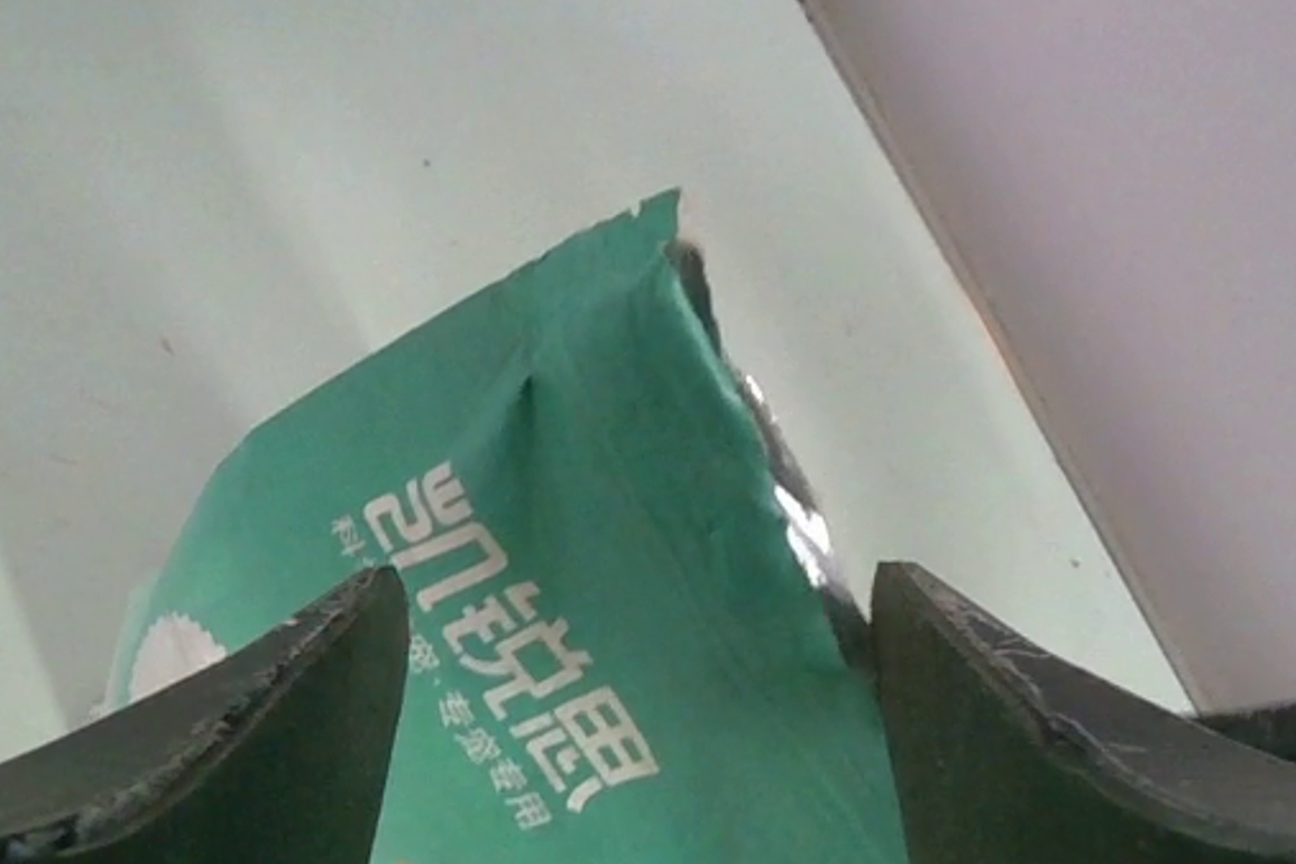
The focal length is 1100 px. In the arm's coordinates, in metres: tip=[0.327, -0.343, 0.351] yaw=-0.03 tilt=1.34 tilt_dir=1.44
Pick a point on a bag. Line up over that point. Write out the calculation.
Bag: at (642, 788)
Going straight down, the gripper lands at: (598, 623)
Gap right in the picture ≈ 0.015 m
Gap up in the picture ≈ -0.020 m
Picture right, in the arm's axes = (cos(yaw), sin(yaw)) = (cos(-0.03), sin(-0.03)) = (1.000, -0.030)
Picture up, in the arm's axes = (-sin(yaw), cos(yaw)) = (0.030, 1.000)
Move = gap right × picture right + gap up × picture up = 0.015 × (1.000, -0.030) + (-0.020) × (0.030, 1.000) = (0.014, -0.020) m
Target = tip + move = (0.327, -0.343) + (0.014, -0.020) = (0.341, -0.363) m
Distance to move = √(0.014² + (-0.020)²) = 0.024 m
Lined up before moving (within 0.02 m)? 0.024 ≥ 0.02, so no
